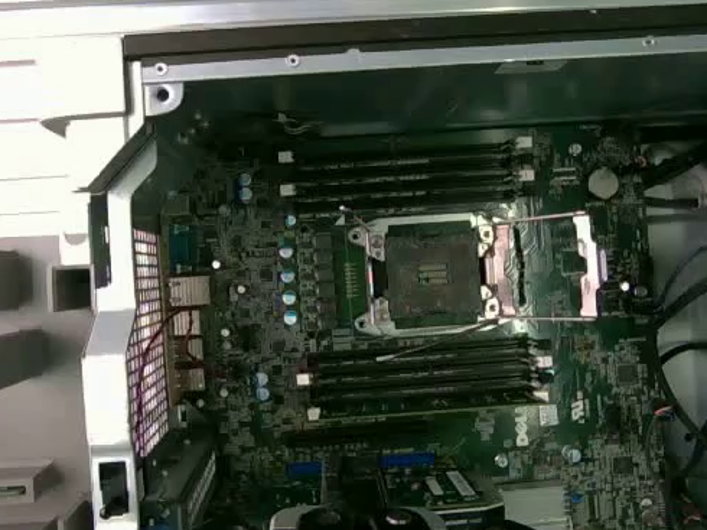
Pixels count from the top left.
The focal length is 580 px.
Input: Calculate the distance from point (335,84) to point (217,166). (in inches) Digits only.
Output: 5.8
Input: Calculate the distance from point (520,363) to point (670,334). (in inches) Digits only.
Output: 4.4
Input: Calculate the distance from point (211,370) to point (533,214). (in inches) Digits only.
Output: 8.9
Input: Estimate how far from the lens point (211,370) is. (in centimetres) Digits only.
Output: 35.2
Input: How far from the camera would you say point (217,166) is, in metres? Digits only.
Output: 0.357
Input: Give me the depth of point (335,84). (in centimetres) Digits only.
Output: 23.5
